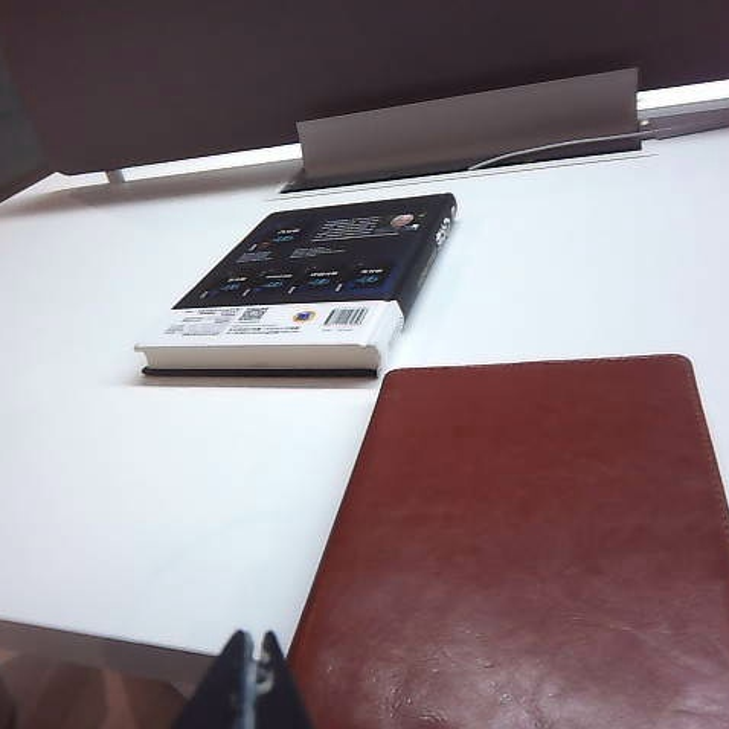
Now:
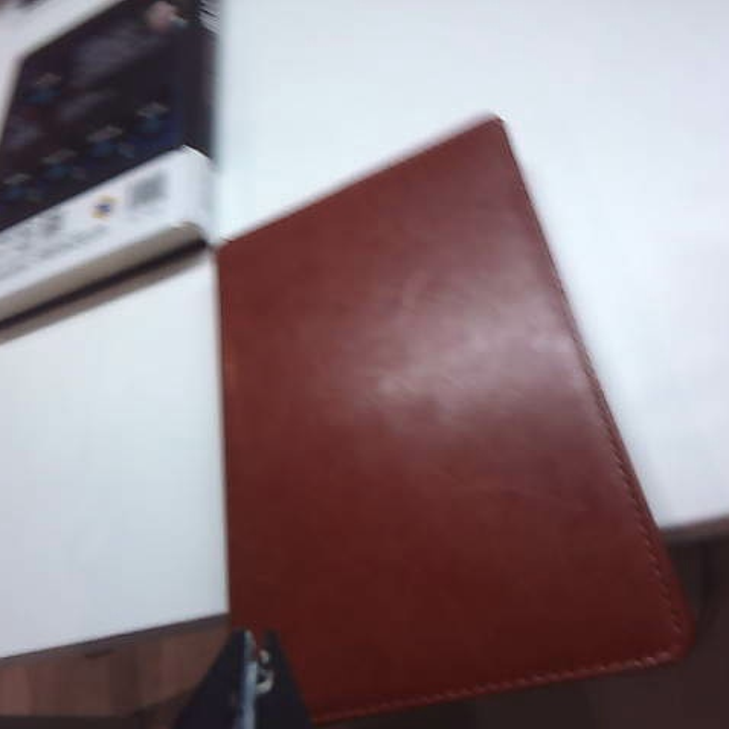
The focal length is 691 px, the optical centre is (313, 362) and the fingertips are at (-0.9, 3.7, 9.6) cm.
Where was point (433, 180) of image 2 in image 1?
[612, 380]
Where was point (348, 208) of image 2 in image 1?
[524, 376]
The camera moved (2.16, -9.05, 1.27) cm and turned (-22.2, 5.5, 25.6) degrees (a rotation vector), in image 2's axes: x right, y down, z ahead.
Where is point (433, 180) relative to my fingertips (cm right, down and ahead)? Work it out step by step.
Same point in image 1: (612, 380)
Lens distortion: small
With the camera's turn undone = (612, 380) rotated by (22.2, -5.5, -25.6) degrees = (479, -16)
Shift in y = -16 - 180 = -196 px
Pixels from centre = -16 - 362 = -378 px
Depth = (focal length · move down - pixels from centre · move ahead) / shift = (691 · (-9.05) - (-378) · 1.27) / (-196) = (-6253.55 - (-480.06)) / (-196) = -5773.49 / (-196) = 29.5 cm
Right of the camera = (x - centre x) · depth / focal length = (433 - 313) · 29.5 / 691 = 5.1 cm
Down from the camera = (y - centre y) · depth / focal length = (180 - 362) · 29.5 / 691 = -7.8 cm
From the fingertips = (right, down, depth) - fingertips = (5.1, -7.8, 29.5) - (-0.9, 3.7, 9.6) = (6.0, -11.5, 19.9) cm
Would closing now pinch that exact spot? no
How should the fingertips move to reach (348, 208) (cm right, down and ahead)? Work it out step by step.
Same point in image 1: (524, 376)
Lens distortion: small
With the camera's turn undone = (524, 376) rotated by (22.2, -5.5, -25.6) degrees = (393, 20)
Shift in y = 20 - 208 = -188 px
Pixels from centre = 20 - 362 = -342 px
Depth = (focal length · move down - pixels from centre · move ahead) / shift = (691 · (-9.05) - (-342) · 1.27) / (-188) = (-6253.55 - (-434.34)) / (-188) = -5819.21 / (-188) = 31.0 cm
Right of the camera = (x - centre x) · depth / focal length = (348 - 313) · 31.0 / 691 = 1.6 cm
Down from the camera = (y - centre y) · depth / focal length = (208 - 362) · 31.0 / 691 = -6.9 cm
From the fingertips = (right, down, depth) - fingertips = (1.6, -6.9, 31.0) - (-0.9, 3.7, 9.6) = (2.5, -10.6, 21.4) cm
Would closing now pinch that exact spot? no
